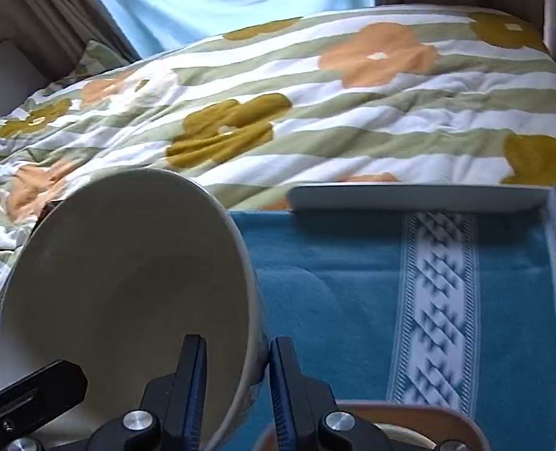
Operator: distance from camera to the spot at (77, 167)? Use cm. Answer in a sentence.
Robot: The spot at (77, 167) appears at a camera distance of 99.3 cm.
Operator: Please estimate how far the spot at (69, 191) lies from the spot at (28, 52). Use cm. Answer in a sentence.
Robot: The vector from the spot at (69, 191) to the spot at (28, 52) has a length of 113.7 cm.
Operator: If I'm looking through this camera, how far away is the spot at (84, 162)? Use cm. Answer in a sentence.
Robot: The camera is separated from the spot at (84, 162) by 100.6 cm.
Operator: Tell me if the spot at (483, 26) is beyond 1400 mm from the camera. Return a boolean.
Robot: false
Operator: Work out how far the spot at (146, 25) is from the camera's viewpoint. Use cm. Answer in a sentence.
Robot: The distance between the lens and the spot at (146, 25) is 149.4 cm.
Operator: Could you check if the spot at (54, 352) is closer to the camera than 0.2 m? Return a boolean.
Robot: true
